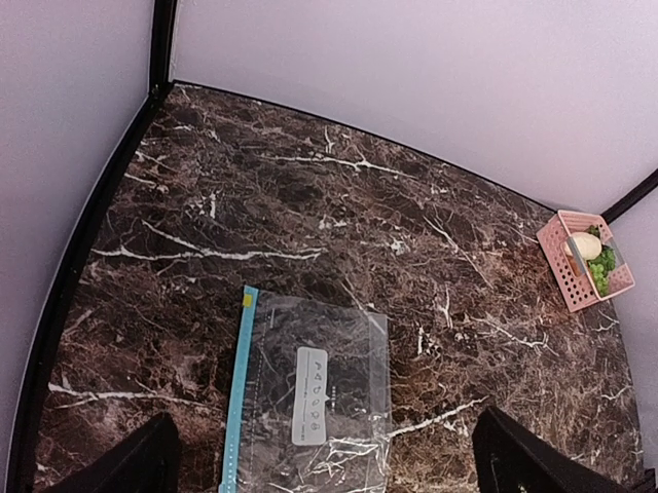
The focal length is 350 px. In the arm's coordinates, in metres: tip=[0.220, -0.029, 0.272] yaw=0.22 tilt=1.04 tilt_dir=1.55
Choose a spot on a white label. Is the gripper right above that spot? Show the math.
White label: at (309, 430)
Spot straight below the gripper: (225, 442)
Offset right in the picture ≈ 0.086 m
Offset up in the picture ≈ 0.018 m
Picture right, in the arm's axes = (cos(yaw), sin(yaw)) = (cos(0.22), sin(0.22)) = (0.976, 0.218)
Picture up, in the arm's axes = (-sin(yaw), cos(yaw)) = (-0.218, 0.976)
Move = offset right × picture right + offset up × picture up = 0.086 × (0.976, 0.218) + 0.018 × (-0.218, 0.976) = (0.080, 0.036) m
Goal = tip + move = (0.220, -0.029) + (0.080, 0.036) = (0.300, 0.007) m
Length of the move = √(0.080² + 0.036²) = 0.088 m
Lined up (within 0.02 m)? 0.088 ≥ 0.02, so no
